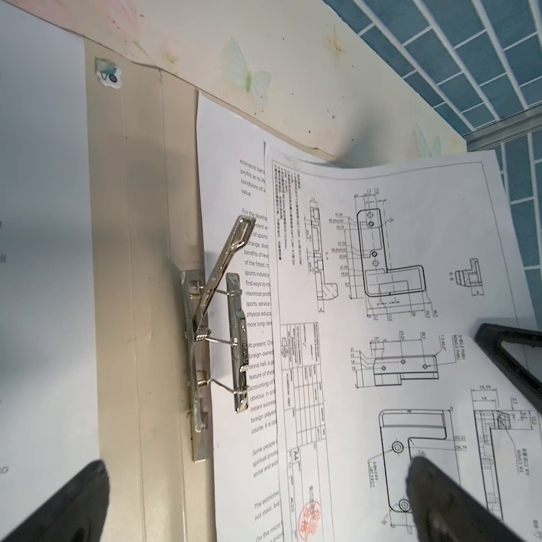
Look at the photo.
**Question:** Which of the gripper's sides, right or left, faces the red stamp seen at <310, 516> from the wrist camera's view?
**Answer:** right

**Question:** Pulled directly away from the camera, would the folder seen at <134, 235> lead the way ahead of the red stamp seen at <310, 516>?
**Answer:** no

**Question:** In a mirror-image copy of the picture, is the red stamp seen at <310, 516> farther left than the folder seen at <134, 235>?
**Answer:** yes

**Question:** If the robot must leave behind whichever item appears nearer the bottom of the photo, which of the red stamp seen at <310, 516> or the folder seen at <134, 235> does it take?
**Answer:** the folder

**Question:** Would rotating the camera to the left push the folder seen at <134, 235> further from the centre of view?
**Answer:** no

